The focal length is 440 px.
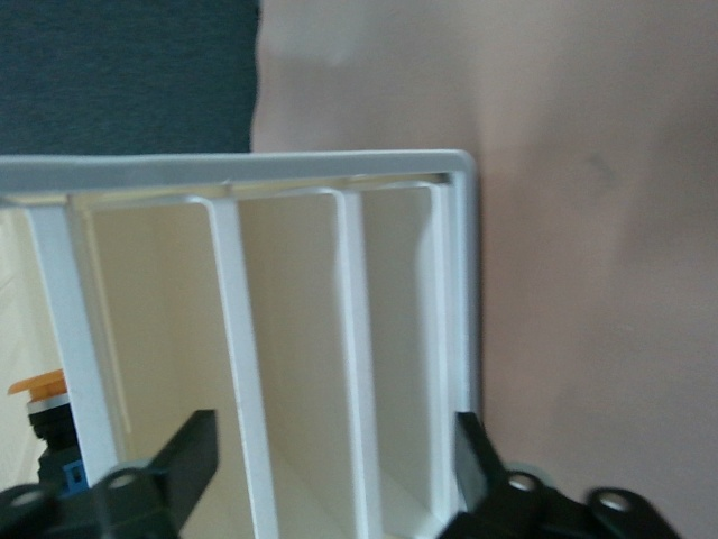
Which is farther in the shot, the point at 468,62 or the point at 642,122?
the point at 468,62

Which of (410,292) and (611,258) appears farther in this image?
(410,292)

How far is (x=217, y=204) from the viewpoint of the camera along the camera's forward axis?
7.72 inches

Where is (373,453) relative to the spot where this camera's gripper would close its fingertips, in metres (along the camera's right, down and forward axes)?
(0.016, 0.043, 0.091)

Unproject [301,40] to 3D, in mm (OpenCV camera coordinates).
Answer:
(-64, -242, 449)

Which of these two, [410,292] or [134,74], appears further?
[134,74]

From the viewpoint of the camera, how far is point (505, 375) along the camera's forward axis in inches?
10.84

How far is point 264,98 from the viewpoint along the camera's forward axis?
0.556 m

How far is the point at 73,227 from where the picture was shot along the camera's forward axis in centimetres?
16.7

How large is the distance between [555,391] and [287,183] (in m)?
0.185

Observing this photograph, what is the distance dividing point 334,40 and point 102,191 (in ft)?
0.973

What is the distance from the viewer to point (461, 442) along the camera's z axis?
0.140 metres

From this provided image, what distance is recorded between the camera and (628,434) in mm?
211

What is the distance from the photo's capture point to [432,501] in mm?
324

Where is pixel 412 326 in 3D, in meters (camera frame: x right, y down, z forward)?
(0.034, 0.035, 0.297)

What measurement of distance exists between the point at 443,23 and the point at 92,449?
302 mm

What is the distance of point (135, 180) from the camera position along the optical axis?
0.558ft

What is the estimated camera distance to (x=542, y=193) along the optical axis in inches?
9.20

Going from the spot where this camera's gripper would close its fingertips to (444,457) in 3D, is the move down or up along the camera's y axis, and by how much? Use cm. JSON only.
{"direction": "down", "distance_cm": 6.5}

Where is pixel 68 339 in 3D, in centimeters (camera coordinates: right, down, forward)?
(-11.5, 2.6, 16.9)

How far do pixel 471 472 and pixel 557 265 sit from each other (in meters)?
0.142

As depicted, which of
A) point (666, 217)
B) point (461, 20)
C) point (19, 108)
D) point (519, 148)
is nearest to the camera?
point (666, 217)

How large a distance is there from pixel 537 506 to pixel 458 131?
0.233 meters

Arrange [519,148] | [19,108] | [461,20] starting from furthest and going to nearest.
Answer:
[19,108], [461,20], [519,148]

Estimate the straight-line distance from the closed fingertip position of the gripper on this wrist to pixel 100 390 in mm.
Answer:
98

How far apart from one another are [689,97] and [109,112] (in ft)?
2.227

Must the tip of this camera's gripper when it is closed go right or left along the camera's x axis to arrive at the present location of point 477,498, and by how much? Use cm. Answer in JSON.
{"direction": "right", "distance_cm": 4.2}
